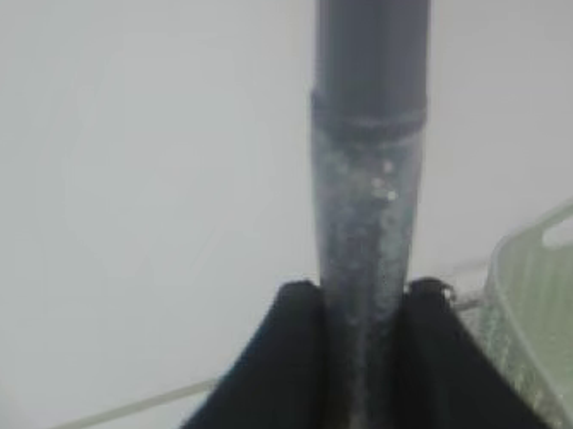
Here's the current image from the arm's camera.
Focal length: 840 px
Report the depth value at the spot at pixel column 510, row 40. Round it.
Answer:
0.62 metres
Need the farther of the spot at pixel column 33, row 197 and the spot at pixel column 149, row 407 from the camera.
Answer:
the spot at pixel column 33, row 197
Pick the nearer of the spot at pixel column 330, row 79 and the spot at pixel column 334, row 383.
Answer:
the spot at pixel column 330, row 79
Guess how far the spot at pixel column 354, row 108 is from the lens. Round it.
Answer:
0.09 metres
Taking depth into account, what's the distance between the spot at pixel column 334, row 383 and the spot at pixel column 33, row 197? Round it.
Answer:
0.36 metres
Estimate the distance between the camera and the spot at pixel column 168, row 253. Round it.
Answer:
0.42 metres
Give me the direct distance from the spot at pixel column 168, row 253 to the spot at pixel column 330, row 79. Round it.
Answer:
0.34 metres
